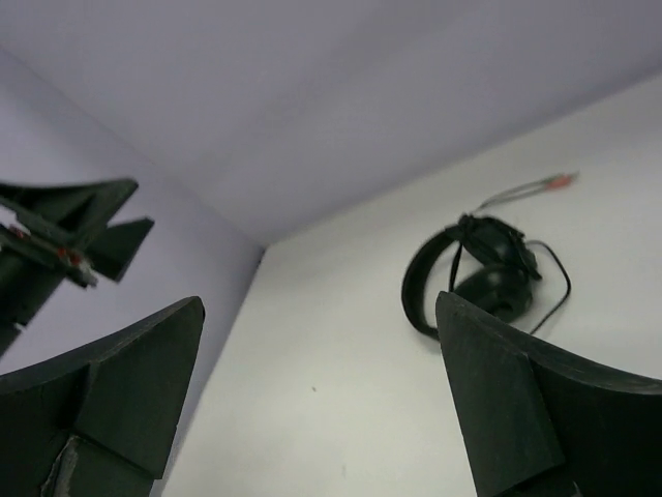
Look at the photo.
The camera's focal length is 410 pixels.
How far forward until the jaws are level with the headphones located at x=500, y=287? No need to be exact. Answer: About 7 inches, forward only.
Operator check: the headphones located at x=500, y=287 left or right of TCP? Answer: right
